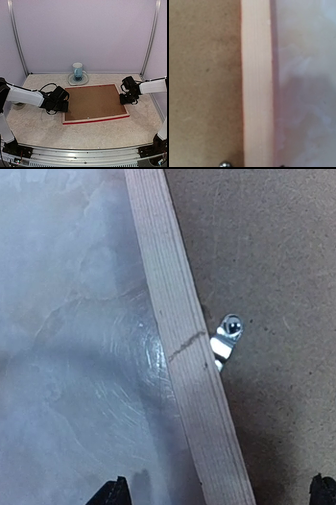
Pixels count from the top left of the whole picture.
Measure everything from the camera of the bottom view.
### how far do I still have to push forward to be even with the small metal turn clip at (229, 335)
~4.1 centimetres

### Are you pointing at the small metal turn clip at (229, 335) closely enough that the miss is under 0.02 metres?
No

